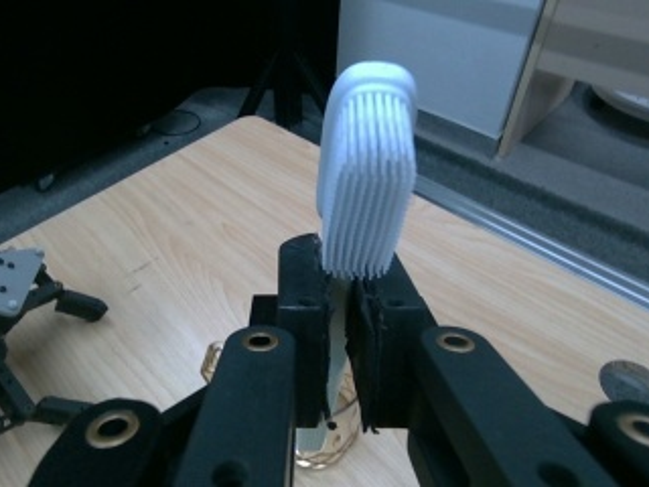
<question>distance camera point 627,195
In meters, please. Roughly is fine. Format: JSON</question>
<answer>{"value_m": 1.48}</answer>
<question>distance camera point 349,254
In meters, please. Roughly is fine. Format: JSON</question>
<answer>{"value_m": 0.08}</answer>
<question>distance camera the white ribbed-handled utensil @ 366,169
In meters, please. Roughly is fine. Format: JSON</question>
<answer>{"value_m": 0.07}</answer>
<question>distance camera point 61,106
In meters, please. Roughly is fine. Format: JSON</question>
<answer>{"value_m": 1.33}</answer>
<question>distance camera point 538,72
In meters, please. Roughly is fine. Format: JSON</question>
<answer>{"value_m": 1.43}</answer>
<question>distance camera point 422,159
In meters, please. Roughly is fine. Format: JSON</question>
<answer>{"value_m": 1.67}</answer>
